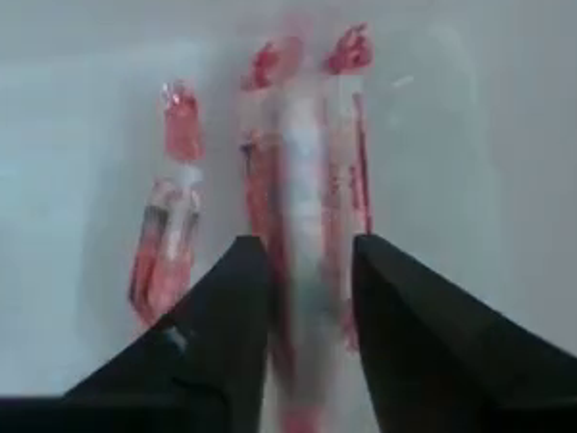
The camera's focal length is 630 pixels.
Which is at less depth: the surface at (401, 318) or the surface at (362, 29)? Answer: the surface at (401, 318)
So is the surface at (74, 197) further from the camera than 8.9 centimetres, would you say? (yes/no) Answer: yes
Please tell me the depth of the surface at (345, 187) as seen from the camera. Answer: approx. 16.2 centimetres
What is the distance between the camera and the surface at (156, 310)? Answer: approx. 16.1 centimetres
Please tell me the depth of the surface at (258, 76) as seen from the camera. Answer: approx. 16.7 centimetres
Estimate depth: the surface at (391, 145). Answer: approx. 18.5 centimetres
